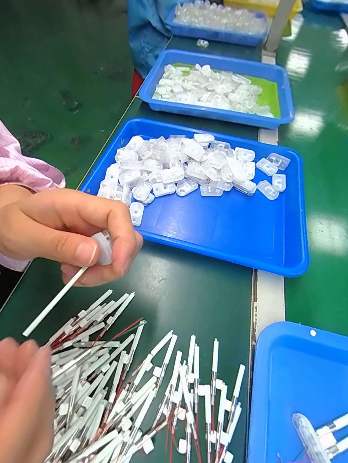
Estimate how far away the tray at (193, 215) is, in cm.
32.9
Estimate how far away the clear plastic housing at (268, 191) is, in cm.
33.9
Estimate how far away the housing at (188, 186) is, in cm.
33.1
